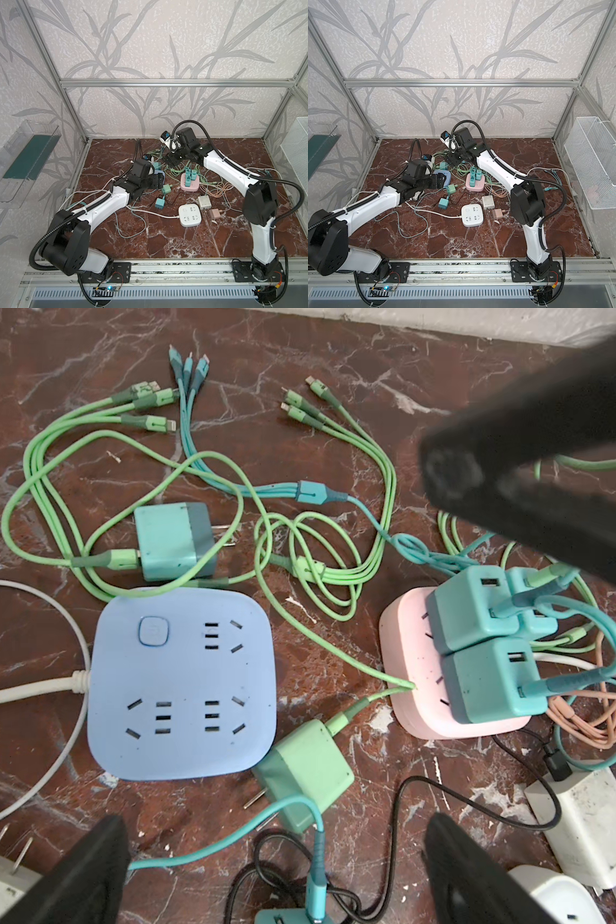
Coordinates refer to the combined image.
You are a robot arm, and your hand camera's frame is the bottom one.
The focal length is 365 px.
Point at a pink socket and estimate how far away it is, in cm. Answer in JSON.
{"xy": [406, 665], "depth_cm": 23.7}
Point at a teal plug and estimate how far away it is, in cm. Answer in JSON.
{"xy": [172, 540], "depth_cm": 22.4}
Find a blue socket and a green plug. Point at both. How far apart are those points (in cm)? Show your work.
Blue socket: pixel (180, 687), depth ≈ 19.6 cm
Green plug: pixel (304, 771), depth ≈ 20.3 cm
Offset across the image ≈ 8.1 cm
Depth offset = 20.3 - 19.6 = 0.7 cm
Straight-line distance = sqrt(offset across the image^2 + depth offset^2) = sqrt(8.1^2 + 0.7^2) = 8.1 cm
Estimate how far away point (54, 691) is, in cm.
20.7
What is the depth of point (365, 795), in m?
0.234
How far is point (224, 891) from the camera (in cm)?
19.9
